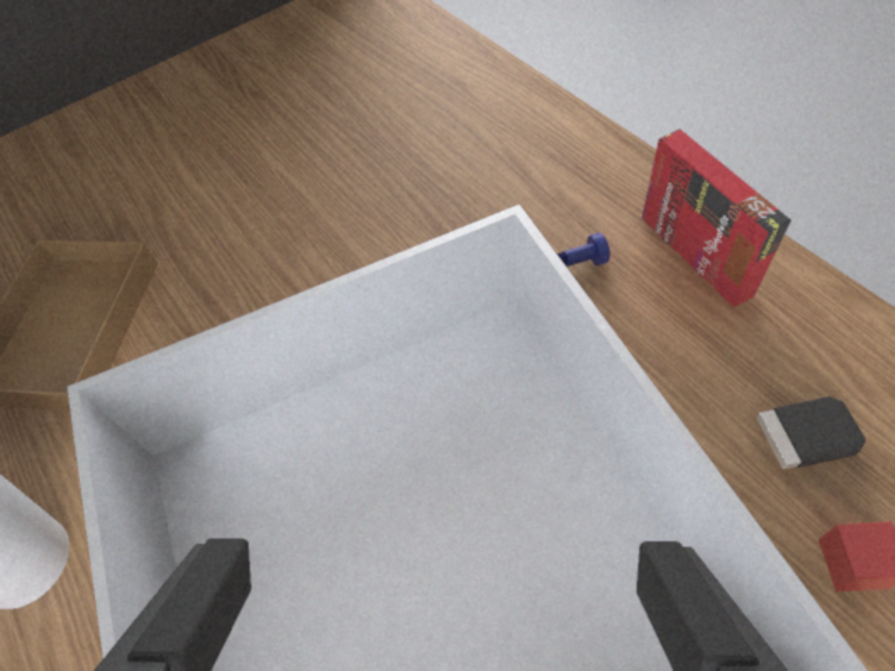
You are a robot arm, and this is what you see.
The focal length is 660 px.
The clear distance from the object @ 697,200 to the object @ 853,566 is 0.158 m.
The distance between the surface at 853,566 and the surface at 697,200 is 0.233 m.
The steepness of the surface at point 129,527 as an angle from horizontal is 90°.
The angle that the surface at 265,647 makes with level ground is 0°.
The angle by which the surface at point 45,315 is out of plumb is 90°.
